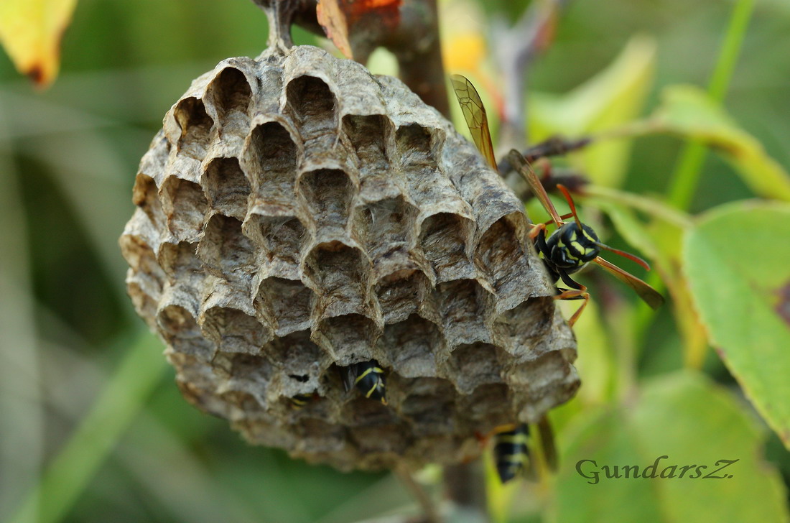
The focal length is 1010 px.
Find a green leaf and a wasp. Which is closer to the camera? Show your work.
Green leaf: pixel (600, 110), depth ≈ 14.5 cm
Wasp: pixel (566, 235), depth ≈ 9.2 cm
Comparison: 9.2 < 14.5
Closer to the camera: wasp
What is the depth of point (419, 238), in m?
0.085
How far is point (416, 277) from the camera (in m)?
0.086
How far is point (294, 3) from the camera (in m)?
0.086
